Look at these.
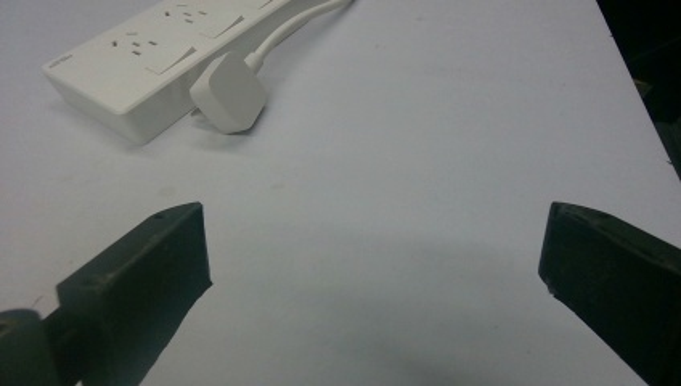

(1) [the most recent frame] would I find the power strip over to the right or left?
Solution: Left
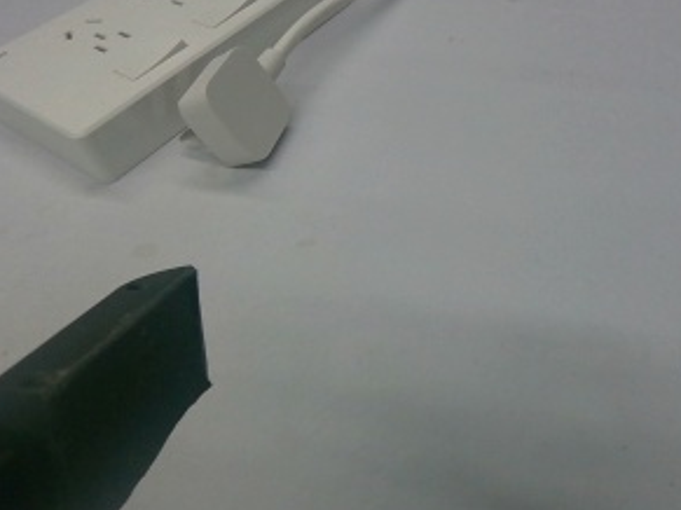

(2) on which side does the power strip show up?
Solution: Left
